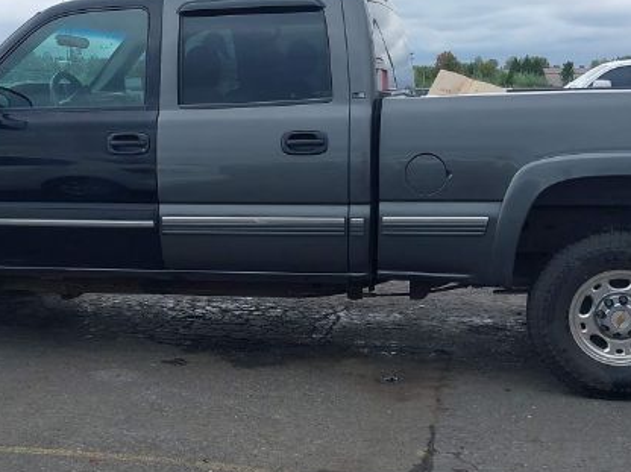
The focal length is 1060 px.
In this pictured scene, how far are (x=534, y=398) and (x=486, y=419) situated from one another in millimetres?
466

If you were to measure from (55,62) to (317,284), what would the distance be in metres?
1.91

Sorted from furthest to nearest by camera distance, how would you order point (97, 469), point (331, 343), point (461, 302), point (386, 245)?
point (461, 302) > point (331, 343) > point (386, 245) > point (97, 469)

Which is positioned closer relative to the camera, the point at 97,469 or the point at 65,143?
the point at 97,469

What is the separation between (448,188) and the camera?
5348mm

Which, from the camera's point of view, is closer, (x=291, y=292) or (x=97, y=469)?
(x=97, y=469)

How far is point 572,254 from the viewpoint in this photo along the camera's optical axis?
17.6ft

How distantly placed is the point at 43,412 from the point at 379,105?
2.30 m

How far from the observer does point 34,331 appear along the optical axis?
6.82m

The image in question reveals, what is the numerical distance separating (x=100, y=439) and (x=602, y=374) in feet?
8.19

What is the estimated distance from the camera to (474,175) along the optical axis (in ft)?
17.4

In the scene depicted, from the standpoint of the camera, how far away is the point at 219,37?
224 inches

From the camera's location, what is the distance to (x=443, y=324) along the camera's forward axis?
280 inches

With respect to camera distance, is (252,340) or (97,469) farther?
(252,340)

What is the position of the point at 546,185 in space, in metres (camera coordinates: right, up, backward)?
(1.12, 0.24, -5.20)

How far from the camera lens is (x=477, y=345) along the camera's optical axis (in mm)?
6566

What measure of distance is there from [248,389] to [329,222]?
3.24ft

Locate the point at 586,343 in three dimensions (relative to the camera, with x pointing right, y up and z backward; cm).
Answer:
(136, -54, -539)

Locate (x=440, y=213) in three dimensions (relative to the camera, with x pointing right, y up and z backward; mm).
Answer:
(629, 115, -5358)

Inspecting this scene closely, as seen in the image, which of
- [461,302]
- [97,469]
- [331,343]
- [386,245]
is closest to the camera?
[97,469]

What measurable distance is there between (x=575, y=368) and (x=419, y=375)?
90cm

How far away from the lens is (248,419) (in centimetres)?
508

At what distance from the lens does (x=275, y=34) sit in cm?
565
